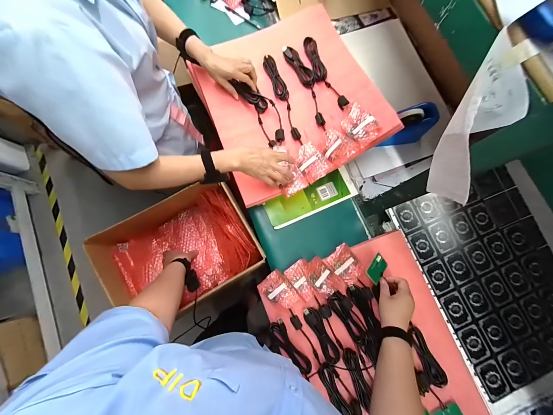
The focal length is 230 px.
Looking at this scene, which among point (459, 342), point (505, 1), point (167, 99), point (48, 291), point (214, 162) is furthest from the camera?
point (48, 291)

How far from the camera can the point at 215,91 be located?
0.68 m

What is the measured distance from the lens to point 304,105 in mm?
662

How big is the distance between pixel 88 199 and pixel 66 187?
13.2 cm

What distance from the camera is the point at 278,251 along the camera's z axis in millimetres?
678

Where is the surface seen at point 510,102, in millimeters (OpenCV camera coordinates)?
(295, -133, 294)

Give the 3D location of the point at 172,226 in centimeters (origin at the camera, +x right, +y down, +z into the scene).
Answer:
(-34.6, 6.2, 77.2)

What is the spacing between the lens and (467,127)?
272 mm

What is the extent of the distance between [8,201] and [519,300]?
2255mm

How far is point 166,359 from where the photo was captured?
0.25 meters

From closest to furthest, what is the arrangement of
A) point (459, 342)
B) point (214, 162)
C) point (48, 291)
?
point (214, 162) → point (459, 342) → point (48, 291)

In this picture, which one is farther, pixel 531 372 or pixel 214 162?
pixel 531 372

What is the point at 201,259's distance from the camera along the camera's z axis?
2.436ft

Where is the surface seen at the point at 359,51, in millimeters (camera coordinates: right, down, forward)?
(287, -537, 801)

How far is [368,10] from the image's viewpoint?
0.81 m

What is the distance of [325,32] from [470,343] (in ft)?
3.15

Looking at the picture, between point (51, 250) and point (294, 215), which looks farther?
point (51, 250)

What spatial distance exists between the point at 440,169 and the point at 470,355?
1.947 feet

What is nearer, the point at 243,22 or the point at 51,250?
the point at 243,22

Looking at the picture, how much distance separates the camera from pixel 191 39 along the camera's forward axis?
59.1cm

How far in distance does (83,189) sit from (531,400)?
2166mm

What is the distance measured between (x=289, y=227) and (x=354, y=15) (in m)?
0.77

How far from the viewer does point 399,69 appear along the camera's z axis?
0.76 metres
